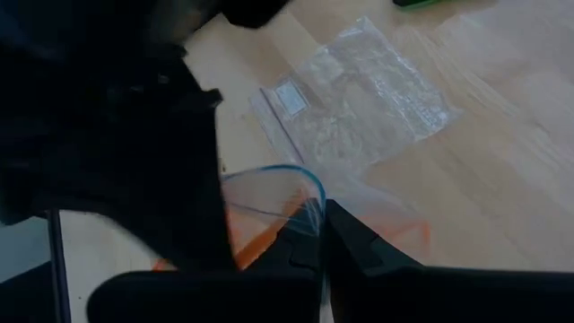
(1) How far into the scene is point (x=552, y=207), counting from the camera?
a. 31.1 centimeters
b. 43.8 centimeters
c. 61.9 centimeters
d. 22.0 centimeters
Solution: d
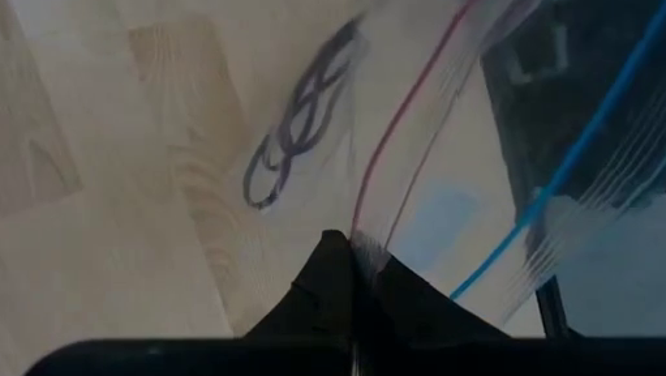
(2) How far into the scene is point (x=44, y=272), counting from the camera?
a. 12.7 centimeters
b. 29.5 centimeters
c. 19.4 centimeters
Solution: c
